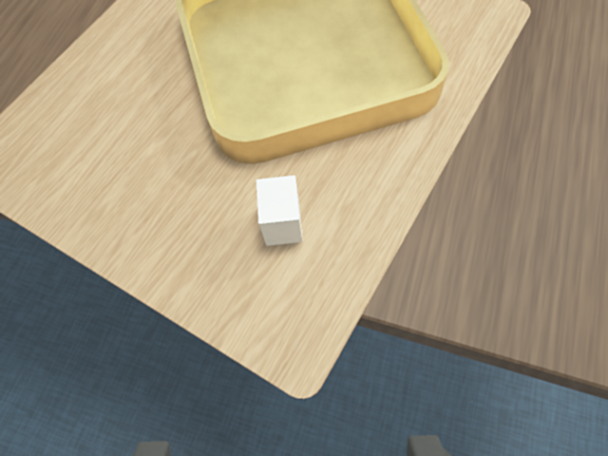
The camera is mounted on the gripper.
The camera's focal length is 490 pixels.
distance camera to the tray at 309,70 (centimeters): 46.1
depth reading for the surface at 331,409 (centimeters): 101.8
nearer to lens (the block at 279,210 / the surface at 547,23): block at 279,210
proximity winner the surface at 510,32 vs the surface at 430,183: surface at 430,183
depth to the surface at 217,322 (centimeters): 36.6
